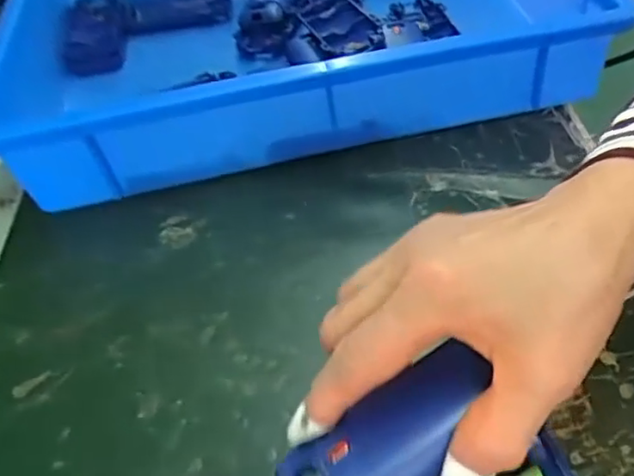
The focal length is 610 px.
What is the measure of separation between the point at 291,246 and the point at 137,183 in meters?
0.116

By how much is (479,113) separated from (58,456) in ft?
1.081

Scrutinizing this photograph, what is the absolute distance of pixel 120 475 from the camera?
0.309 metres

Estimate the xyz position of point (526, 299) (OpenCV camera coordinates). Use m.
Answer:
(0.068, 0.020, 0.193)

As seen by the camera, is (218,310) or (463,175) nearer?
(218,310)

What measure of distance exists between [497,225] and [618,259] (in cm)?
4.3

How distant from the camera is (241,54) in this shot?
0.530m

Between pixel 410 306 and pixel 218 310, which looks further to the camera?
pixel 218 310

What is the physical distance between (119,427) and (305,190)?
7.07 inches

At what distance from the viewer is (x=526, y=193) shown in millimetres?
388

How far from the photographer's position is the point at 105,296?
38.8 centimetres

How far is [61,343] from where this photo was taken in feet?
1.205

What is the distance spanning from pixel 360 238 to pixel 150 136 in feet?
0.475

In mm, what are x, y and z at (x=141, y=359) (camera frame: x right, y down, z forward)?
(-93, 65, 353)

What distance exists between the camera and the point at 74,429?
32.8 centimetres

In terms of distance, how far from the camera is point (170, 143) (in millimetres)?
403

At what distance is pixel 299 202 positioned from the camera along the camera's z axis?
41.2cm

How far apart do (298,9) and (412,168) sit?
21.1 cm

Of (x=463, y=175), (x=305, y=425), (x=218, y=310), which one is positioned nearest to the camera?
(x=305, y=425)

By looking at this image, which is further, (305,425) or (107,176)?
(107,176)

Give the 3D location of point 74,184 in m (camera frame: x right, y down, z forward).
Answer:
(-0.153, -0.035, 0.417)

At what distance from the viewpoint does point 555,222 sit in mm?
203

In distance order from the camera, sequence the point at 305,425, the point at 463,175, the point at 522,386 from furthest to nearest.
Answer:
1. the point at 463,175
2. the point at 305,425
3. the point at 522,386
